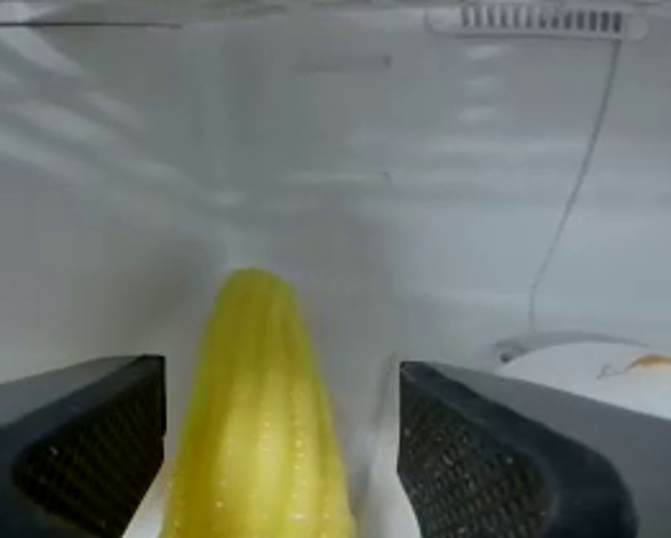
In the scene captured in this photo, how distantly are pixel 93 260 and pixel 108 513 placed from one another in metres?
0.10

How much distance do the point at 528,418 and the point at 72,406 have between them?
82 mm

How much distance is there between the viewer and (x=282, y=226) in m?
0.22

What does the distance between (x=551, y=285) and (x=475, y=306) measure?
0.04m

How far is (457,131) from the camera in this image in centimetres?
17.5

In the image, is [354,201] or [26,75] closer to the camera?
[26,75]

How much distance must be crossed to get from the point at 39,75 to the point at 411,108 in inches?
6.25

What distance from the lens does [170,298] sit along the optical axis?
0.20m

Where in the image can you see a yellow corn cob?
(257, 467)

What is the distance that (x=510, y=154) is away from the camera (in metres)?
0.17

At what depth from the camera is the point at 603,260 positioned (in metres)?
0.19

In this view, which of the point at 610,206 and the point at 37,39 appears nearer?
the point at 37,39

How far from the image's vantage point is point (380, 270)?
8.57 inches

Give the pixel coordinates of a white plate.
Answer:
(628, 377)

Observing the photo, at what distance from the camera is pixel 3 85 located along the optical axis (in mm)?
84

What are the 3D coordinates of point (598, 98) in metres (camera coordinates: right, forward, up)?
(0.123, 0.152, 0.070)

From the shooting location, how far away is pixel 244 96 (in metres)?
0.19

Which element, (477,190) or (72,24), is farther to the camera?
(477,190)

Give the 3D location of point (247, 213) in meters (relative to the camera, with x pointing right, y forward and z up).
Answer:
(-0.052, 0.222, 0.032)
